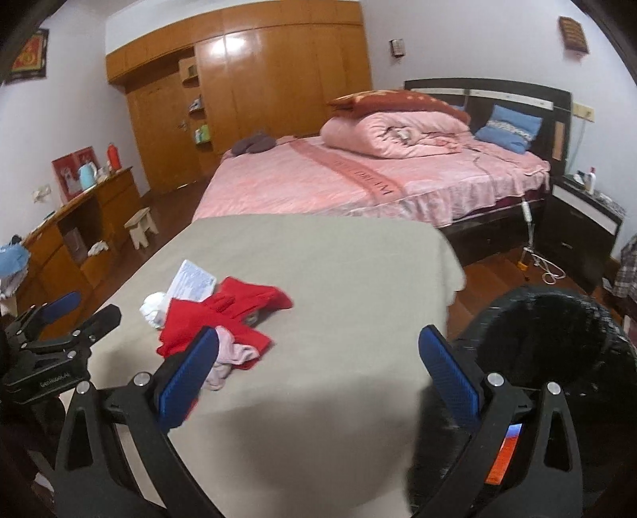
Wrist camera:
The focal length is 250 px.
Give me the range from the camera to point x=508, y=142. It's roughly 1022 millimeters from the lens.
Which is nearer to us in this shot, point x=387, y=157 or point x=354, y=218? Point x=354, y=218 is closer to the camera.
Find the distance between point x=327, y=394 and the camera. 197 millimeters, roughly.
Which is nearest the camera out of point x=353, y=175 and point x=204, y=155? Point x=353, y=175 is closer to the camera.
